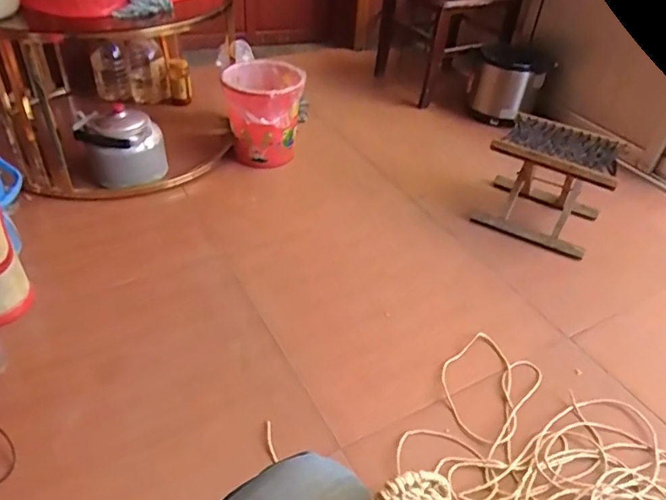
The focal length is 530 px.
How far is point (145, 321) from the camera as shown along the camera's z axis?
1.15 meters

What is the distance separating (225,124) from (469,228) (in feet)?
2.85

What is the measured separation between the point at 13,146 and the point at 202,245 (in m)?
0.62

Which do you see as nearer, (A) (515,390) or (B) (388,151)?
(A) (515,390)

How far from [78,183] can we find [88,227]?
17.3 cm

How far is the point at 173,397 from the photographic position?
1.03 meters

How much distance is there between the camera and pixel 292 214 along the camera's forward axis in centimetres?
139.0

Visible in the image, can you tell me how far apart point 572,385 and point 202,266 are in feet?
2.81

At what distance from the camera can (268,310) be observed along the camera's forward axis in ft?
3.96

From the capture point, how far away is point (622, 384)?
1.10 metres

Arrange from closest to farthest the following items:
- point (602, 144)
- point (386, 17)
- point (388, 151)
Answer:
1. point (602, 144)
2. point (388, 151)
3. point (386, 17)

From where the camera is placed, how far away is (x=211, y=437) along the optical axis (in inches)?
38.26

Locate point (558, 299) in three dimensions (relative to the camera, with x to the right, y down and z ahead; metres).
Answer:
(0.541, 0.119, 1.275)

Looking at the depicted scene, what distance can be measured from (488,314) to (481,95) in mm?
997

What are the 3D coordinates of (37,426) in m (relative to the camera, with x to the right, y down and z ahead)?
(-0.525, 0.312, 0.943)

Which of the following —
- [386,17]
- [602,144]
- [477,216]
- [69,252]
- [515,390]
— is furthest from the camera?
[386,17]

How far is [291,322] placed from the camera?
1187 mm

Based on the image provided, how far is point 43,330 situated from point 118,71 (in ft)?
3.54

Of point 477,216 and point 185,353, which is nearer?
point 185,353

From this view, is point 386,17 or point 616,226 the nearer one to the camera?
point 616,226

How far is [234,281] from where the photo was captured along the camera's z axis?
1238 millimetres

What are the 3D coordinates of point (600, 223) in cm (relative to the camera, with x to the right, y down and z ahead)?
(76.1, -7.6, 151.2)

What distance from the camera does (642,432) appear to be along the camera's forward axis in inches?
39.67
